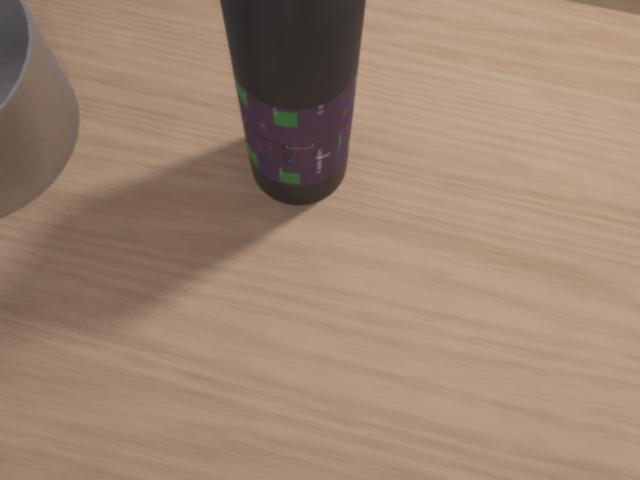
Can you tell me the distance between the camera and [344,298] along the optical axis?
1.753 ft

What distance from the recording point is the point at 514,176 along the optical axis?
0.578 m

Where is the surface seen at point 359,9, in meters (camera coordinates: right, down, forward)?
(0.023, -0.132, 0.363)

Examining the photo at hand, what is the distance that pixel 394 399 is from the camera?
50.5 centimetres

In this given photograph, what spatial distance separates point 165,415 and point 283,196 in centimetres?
20.4

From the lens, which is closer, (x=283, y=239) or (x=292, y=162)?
(x=292, y=162)

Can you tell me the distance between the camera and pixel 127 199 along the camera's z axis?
0.564 meters

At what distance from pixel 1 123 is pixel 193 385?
24.7 cm

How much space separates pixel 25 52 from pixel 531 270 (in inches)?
20.32

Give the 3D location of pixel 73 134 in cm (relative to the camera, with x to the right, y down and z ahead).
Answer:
(-22.4, -9.6, 57.6)

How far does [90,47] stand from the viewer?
62.2 cm

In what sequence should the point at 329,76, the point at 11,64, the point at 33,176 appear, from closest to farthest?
the point at 329,76 < the point at 33,176 < the point at 11,64

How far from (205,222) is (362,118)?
17.7 centimetres

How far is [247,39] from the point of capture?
366 millimetres

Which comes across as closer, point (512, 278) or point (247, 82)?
point (247, 82)

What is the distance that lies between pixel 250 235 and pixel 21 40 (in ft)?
0.959

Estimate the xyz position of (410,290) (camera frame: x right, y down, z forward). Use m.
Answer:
(0.077, 0.043, 0.538)

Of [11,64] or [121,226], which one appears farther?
[11,64]

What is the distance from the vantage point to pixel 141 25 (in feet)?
2.075

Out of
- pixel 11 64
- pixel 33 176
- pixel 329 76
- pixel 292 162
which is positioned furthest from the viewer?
pixel 11 64

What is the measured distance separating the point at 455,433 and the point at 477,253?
0.502 feet

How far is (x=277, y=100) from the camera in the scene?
0.412 m

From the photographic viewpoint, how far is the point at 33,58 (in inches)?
19.11
